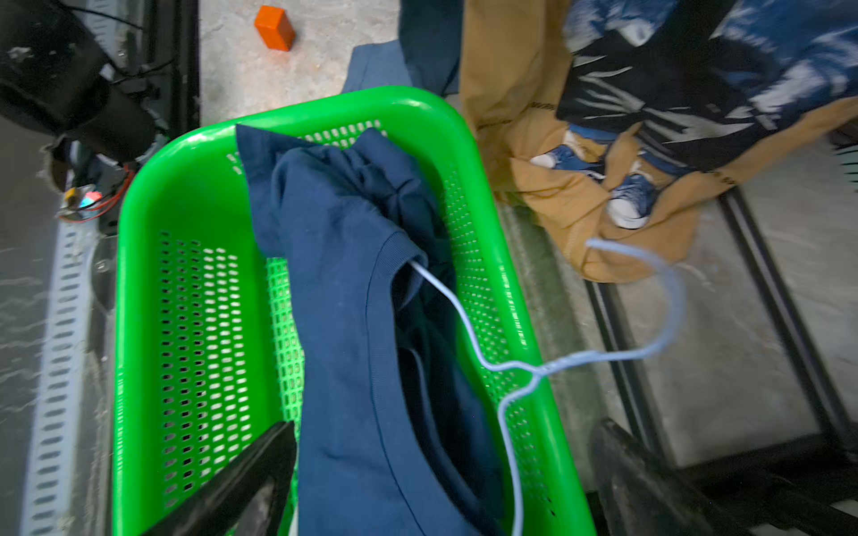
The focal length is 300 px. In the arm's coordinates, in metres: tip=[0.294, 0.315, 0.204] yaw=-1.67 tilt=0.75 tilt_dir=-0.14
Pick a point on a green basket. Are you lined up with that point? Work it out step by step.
Green basket: pixel (210, 356)
Spot straight below the gripper: (430, 396)
Gap right in the picture ≈ -0.177 m
Gap up in the picture ≈ 0.022 m
Picture right, in the arm's axes = (cos(yaw), sin(yaw)) = (cos(-1.67), sin(-1.67)) = (-0.099, -0.995)
Picture up, in the arm's axes = (-sin(yaw), cos(yaw)) = (0.995, -0.099)
Move = gap right * picture right + gap up * picture up = -0.177 * (-0.099, -0.995) + 0.022 * (0.995, -0.099) = (0.039, 0.174) m
Goal = tip + move = (0.294, 0.315) + (0.039, 0.174) = (0.333, 0.489) m
Distance to move = sqrt(0.039^2 + 0.174^2) = 0.178 m
Lined up (within 0.02 m)? 0.178 >= 0.02, so no
